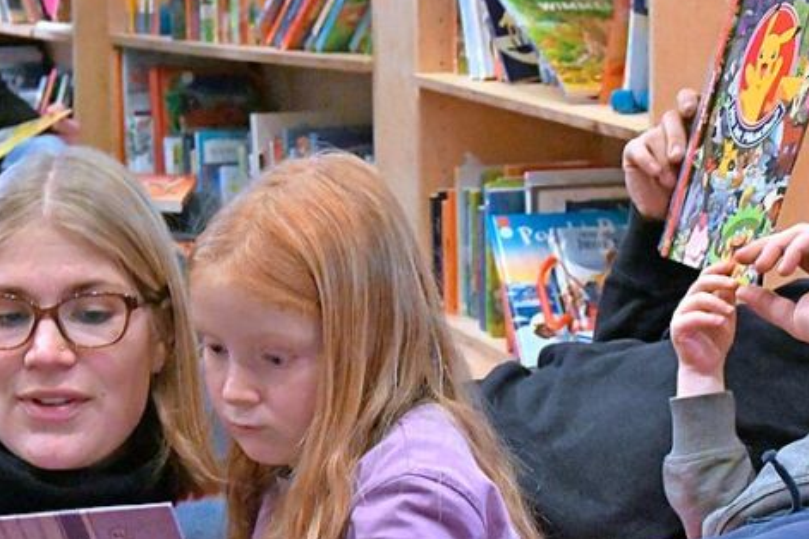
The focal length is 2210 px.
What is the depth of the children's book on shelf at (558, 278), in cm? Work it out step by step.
Edges: (535, 213), (535, 364)
Real size ≈ 23.2 cm
Apparent size = 364 - 213 = 151 px
Distance from the camera = focal length × real size / apparent size = 2210 × 23.2 / 151 = 339.5 cm
